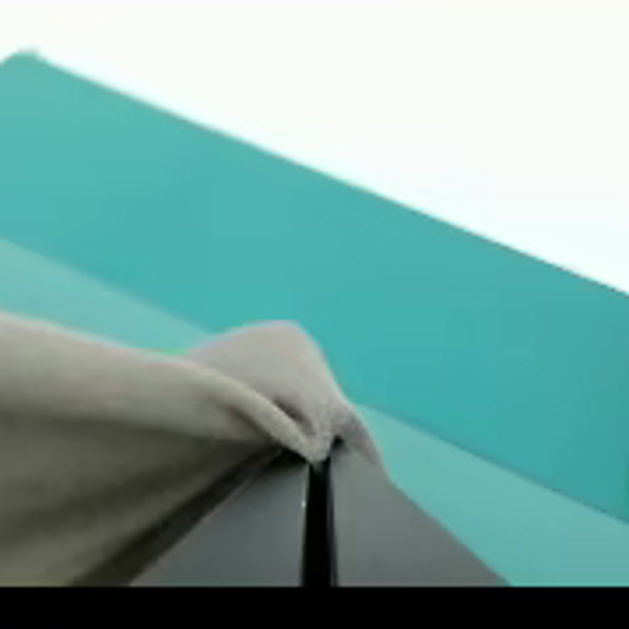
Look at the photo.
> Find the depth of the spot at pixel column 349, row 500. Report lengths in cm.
13.2
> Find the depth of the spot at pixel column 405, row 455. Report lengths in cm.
81.6
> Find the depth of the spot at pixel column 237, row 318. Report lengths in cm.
93.4
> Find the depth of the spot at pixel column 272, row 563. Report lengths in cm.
11.3
